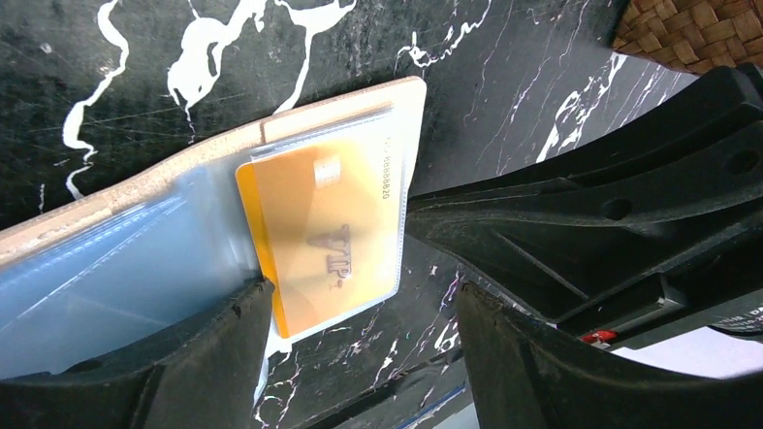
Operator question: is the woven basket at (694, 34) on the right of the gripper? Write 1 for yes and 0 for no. 1
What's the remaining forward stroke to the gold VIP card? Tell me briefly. 15 mm or so.
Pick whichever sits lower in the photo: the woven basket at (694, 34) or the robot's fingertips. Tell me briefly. In the photo, the robot's fingertips appear lower than the woven basket at (694, 34).
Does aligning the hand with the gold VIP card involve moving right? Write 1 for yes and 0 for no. 0
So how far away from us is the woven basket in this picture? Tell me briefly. About 203 mm from the camera.
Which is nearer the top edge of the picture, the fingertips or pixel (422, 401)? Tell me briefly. The fingertips are closer to the top edge than pixel (422, 401).
